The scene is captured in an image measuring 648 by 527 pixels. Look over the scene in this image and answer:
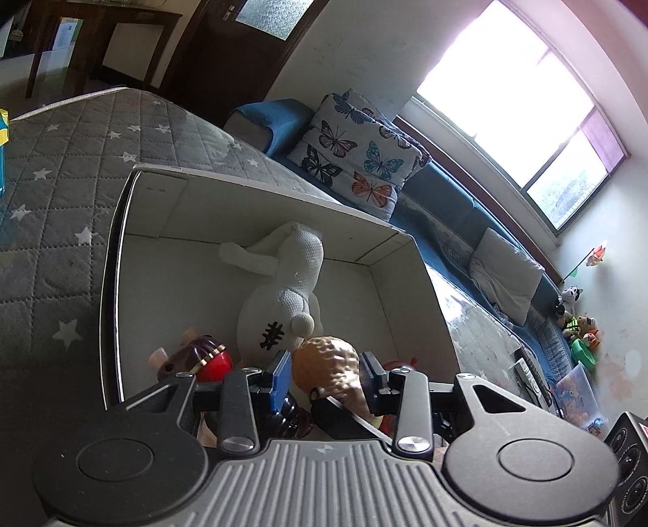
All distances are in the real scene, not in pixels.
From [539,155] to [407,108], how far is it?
52.87 inches

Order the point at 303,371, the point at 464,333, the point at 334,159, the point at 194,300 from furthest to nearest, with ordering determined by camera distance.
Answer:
the point at 334,159 > the point at 464,333 > the point at 194,300 > the point at 303,371

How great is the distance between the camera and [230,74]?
1728 millimetres

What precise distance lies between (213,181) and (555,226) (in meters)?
3.330

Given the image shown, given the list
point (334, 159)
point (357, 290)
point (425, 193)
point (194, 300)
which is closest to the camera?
point (194, 300)

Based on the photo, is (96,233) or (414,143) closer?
(96,233)

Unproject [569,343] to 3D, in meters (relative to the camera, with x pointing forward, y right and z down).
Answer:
(1.679, 1.827, 0.441)

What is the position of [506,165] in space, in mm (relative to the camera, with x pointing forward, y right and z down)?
(2233, 1655, -1097)

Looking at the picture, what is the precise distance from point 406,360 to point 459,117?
101.88 inches

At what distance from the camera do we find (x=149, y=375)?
0.153 m

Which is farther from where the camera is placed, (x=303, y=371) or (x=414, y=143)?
(x=414, y=143)

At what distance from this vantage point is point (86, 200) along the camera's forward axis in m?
0.225

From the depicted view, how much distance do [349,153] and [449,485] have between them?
1.555 meters

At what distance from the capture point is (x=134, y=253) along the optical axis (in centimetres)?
17.7

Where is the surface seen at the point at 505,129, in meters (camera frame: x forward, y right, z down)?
(2.047, 1.588, -1.378)

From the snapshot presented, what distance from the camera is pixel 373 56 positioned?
142.6cm

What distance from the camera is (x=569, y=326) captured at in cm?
175.5

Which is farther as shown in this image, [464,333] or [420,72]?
[420,72]

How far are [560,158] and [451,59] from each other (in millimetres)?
1371

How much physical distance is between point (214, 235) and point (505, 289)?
2.036m

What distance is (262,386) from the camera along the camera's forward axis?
10.2 cm

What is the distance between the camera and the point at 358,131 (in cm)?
140.2

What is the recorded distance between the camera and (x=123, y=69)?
1.536 metres
